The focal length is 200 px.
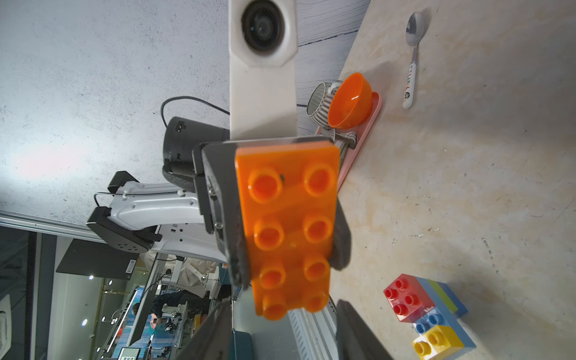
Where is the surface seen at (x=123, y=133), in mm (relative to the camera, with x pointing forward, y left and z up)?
(622, 495, 166)

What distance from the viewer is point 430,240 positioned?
0.862 feet

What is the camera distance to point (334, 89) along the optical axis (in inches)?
19.04

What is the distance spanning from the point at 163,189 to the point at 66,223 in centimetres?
65.4

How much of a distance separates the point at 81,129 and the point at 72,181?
162 mm

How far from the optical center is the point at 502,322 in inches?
7.37

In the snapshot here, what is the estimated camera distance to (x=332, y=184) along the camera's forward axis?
0.201 feet

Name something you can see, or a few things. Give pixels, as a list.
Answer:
- brick (286, 218)

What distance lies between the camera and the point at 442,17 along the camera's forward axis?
338 millimetres

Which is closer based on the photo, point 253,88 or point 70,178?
point 253,88

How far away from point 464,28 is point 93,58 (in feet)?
2.737

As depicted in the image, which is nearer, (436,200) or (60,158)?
(436,200)

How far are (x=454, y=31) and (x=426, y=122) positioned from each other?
0.448 feet

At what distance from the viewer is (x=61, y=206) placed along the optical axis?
0.656 m

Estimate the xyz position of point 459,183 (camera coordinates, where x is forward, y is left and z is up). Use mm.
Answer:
(250, -218, 9)

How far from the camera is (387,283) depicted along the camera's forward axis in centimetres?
30.0

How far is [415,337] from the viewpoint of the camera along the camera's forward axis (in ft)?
0.811

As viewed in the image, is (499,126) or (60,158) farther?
(60,158)
